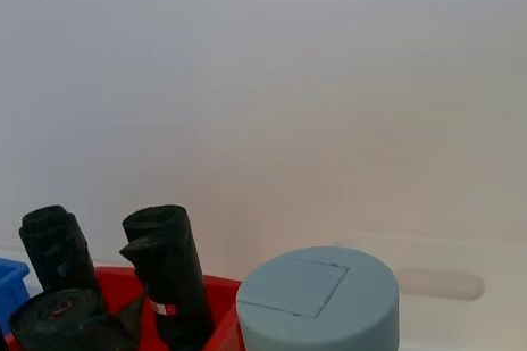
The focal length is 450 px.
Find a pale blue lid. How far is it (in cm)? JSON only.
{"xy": [316, 307], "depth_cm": 12.1}
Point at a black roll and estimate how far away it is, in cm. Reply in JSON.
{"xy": [162, 250], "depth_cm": 32.4}
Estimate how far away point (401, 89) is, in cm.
37.9
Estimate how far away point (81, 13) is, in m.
0.416
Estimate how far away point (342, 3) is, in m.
0.355
